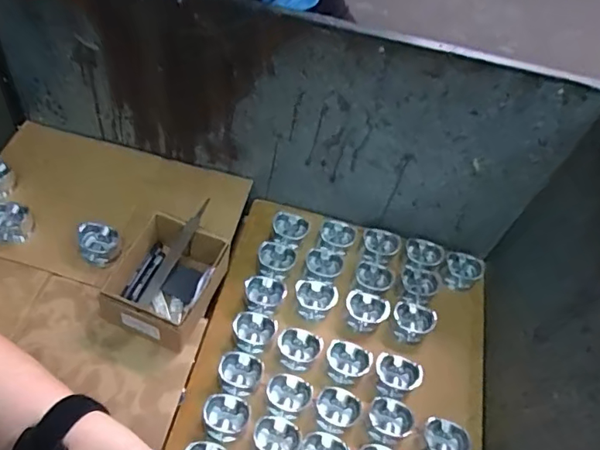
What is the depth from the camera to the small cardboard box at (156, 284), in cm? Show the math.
Edge pixels: (209, 201), (127, 329)
Physical span across the view ≈ 27.0 cm
Span in pixels = √((209 - 127)² + (329 - 201)²) = 152 px
Focal length ≈ 500 px
Depth = focal length × physical span / span in pixels = 500 × 27.0 / 152 = 88.8 cm
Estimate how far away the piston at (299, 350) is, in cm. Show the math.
Edge pixels: (277, 347), (322, 347)
Physical span across the view ≈ 8.1 cm
Span in pixels = 322 - 277 = 45 px
Depth = focal length × physical span / span in pixels = 500 × 8.1 / 45 = 90.0 cm
